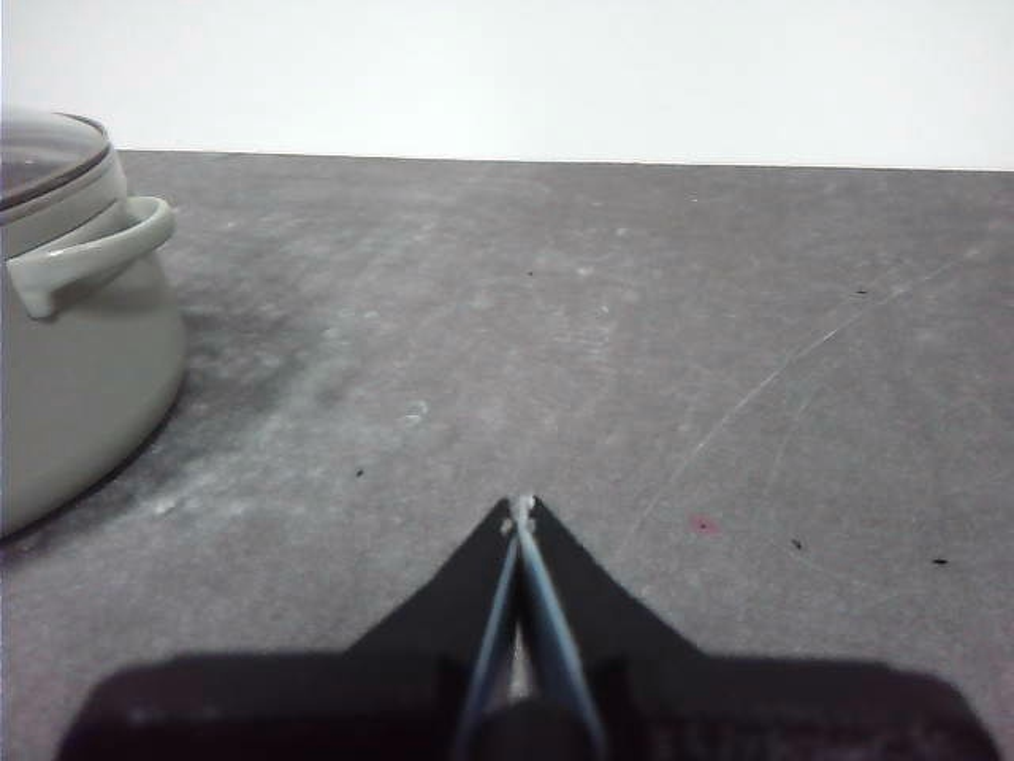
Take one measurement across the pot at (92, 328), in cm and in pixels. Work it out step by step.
Physical size ≈ 17.8 cm
Edges: (92, 122), (92, 482)
Apparent size = 482 - 122 = 360 px
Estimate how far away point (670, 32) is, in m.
0.677
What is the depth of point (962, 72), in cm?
63.7
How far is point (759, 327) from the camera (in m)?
0.441
